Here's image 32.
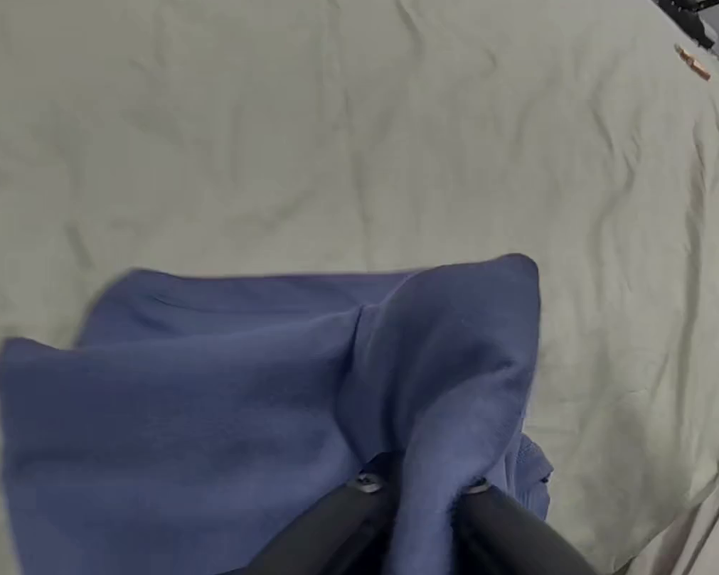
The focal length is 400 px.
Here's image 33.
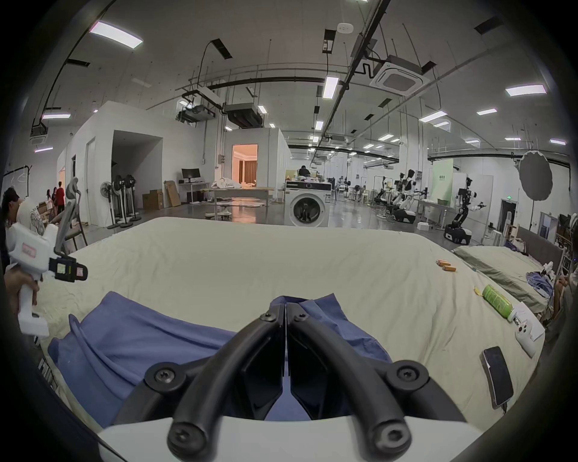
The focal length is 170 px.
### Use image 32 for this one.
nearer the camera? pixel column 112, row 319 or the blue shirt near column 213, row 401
the blue shirt near column 213, row 401

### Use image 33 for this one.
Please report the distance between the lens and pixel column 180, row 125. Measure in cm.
~456.3 cm

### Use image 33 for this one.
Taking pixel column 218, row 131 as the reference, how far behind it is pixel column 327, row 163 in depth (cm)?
~188.4 cm

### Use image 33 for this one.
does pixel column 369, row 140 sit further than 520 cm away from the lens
yep

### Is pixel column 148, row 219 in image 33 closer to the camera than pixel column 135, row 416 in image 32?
nope

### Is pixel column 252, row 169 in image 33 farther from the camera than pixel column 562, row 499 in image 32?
yep

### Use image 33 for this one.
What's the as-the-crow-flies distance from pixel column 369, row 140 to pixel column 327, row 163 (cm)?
~258.3 cm

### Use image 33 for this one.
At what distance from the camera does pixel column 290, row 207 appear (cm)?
~220.6 cm

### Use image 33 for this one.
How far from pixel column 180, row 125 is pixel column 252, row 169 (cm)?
~356.5 cm

